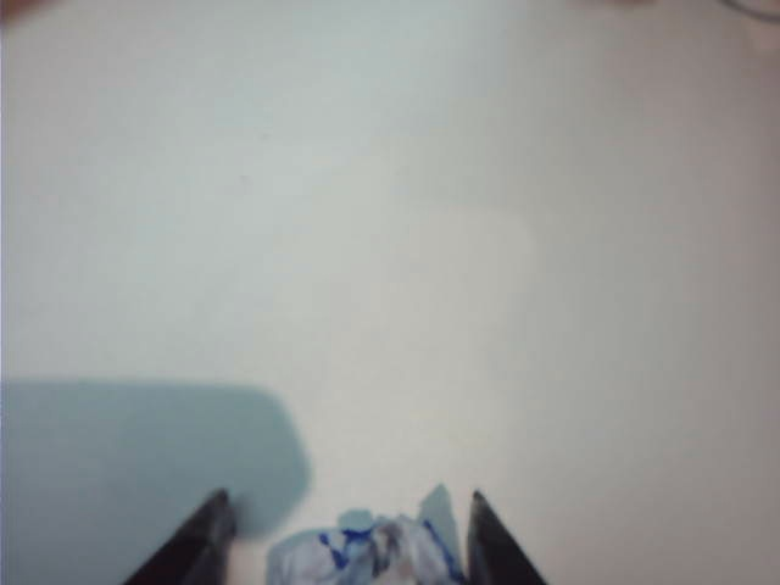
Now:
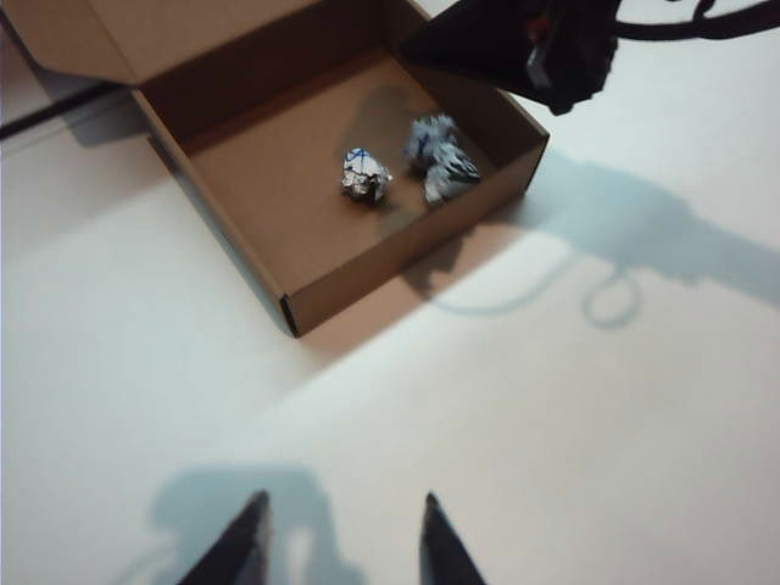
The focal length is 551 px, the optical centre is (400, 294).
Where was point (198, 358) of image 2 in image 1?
out of view
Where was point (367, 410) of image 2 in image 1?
[33, 190]
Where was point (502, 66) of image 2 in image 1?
out of view
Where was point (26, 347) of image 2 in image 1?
out of view
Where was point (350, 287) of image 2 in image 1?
out of view
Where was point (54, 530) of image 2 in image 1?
out of view
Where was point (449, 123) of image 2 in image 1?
out of view
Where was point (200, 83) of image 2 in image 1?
out of view
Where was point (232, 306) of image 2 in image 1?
out of view
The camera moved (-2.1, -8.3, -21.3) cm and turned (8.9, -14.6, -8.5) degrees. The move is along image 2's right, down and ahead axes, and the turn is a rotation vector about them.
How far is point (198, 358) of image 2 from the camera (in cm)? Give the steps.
Match in image 1: out of view, so can't triangulate
Depth ≈ 35.4 cm
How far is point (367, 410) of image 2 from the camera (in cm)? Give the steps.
Match in image 1: (33, 190)
Lens distortion: small
Without the rotation = (33, 190) rotated by (-8.9, 14.6, 8.5) degrees = (225, 248)
Parallax in y = 248 - 410 = -162 px
Pixels from centre = 248 - 294 = -46 px
Depth = (focal length * move down - pixels from centre * move ahead) / parallax = (551 * (-8.3) - (-46) * (-21.3)) / (-162) = (-4573.3 - 979.8) / (-162) = -5553.1 / (-162) = 34.3 cm
